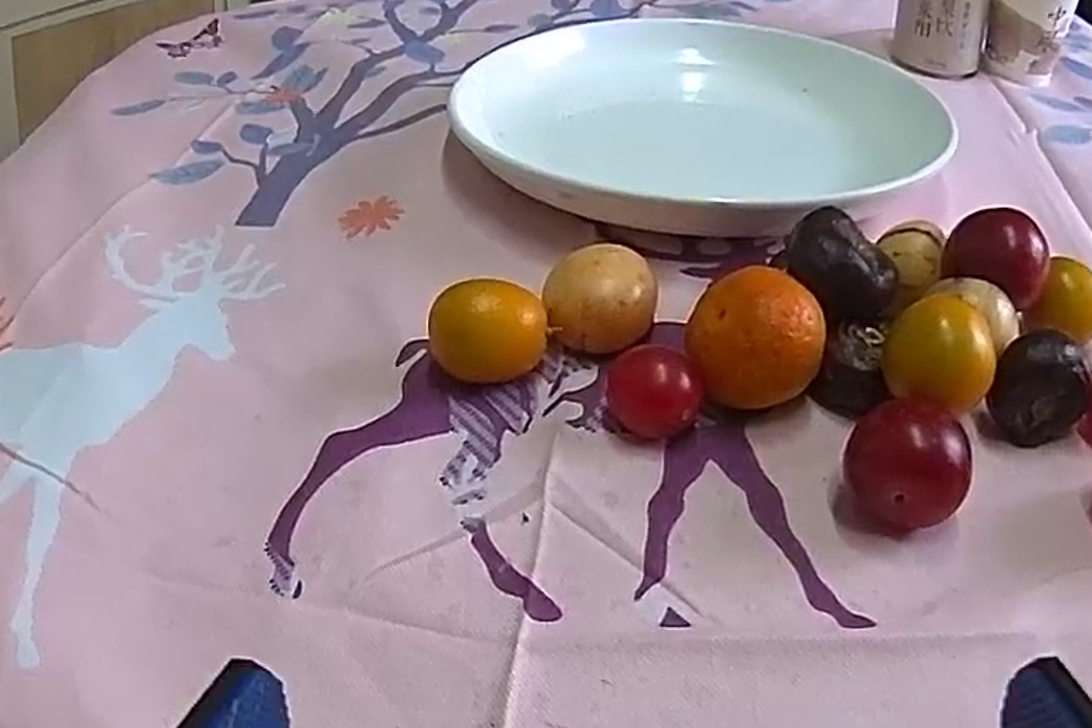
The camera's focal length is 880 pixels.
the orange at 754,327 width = 4.4 centimetres.
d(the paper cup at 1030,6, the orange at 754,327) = 42.2 centimetres.
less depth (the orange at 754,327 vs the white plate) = The orange.
